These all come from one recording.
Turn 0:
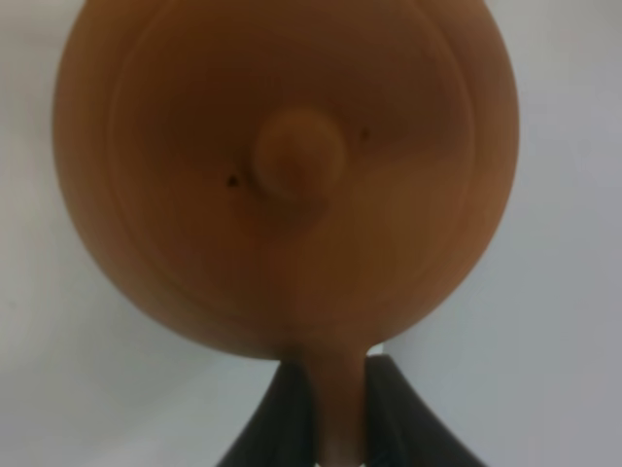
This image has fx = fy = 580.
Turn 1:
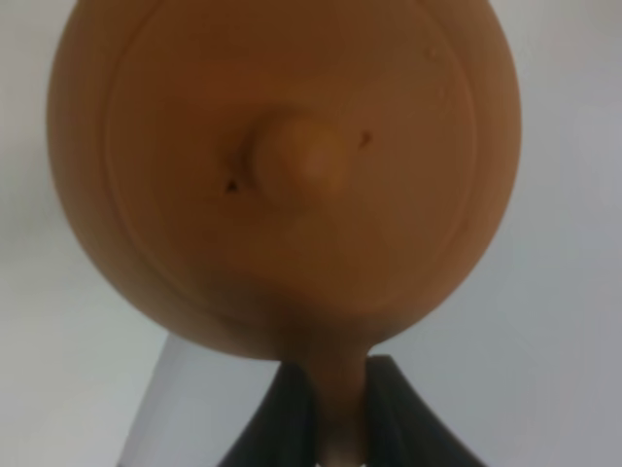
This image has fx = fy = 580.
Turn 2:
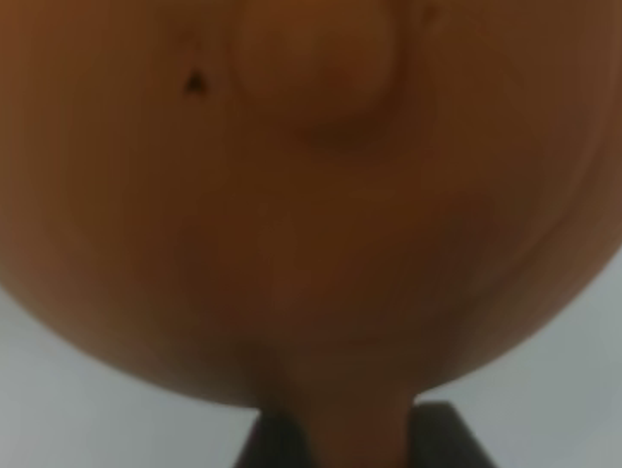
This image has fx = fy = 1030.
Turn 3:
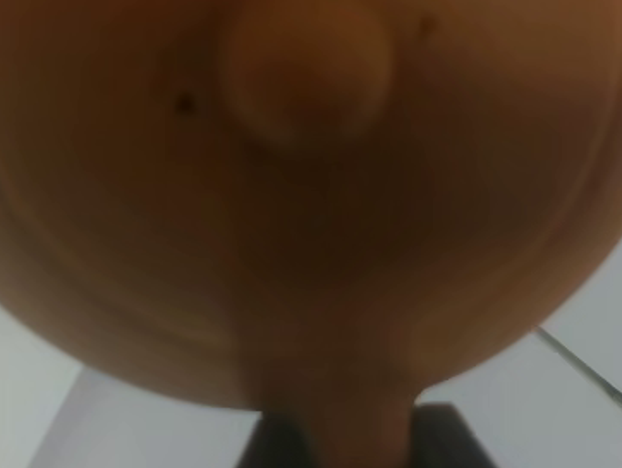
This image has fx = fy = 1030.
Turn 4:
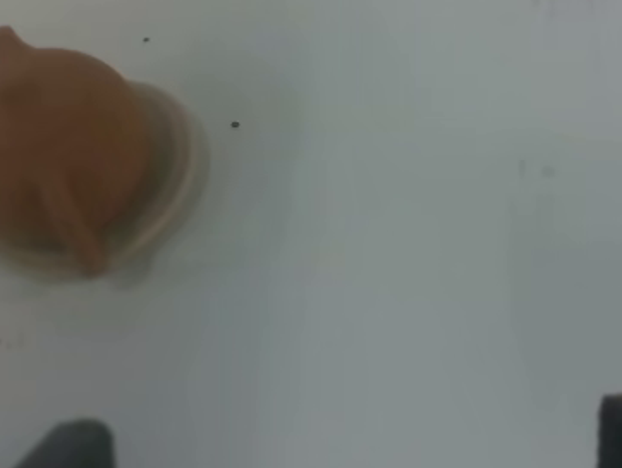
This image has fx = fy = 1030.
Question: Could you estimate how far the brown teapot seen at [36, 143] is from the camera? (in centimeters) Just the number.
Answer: 42.2

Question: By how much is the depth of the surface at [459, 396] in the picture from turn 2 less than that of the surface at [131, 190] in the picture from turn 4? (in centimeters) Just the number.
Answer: 21.1

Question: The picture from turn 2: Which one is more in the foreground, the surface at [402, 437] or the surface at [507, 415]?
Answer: surface at [402, 437]

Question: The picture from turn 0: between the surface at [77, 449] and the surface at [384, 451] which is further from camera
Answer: surface at [77, 449]

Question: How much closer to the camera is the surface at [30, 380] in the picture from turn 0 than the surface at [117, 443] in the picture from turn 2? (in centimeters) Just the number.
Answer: 6.6

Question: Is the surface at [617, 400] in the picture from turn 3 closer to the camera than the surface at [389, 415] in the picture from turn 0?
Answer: No.

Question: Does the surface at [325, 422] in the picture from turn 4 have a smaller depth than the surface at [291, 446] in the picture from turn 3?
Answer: No.

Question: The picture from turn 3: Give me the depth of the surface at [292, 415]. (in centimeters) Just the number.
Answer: 11.2

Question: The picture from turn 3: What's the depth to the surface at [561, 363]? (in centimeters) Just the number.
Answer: 49.5

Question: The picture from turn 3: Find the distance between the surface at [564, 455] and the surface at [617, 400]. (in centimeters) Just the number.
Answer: 4.2

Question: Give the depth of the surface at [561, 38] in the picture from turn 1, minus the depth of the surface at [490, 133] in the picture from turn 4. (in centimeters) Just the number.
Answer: -13.9

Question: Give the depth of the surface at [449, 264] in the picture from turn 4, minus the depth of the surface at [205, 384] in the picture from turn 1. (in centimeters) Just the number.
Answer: 6.1

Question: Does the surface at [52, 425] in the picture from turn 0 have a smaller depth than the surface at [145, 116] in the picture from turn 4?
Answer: Yes.

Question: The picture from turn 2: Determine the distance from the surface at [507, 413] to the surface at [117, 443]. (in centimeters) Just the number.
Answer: 9.2

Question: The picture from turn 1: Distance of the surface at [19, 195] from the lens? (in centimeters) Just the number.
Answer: 18.3

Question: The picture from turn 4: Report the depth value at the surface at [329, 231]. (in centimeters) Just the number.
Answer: 43.8

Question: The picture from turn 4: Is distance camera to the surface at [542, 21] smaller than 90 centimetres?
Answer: Yes.

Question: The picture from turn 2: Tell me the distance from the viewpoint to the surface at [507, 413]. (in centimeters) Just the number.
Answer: 24.7

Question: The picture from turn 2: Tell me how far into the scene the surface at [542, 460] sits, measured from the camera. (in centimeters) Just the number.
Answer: 25.5

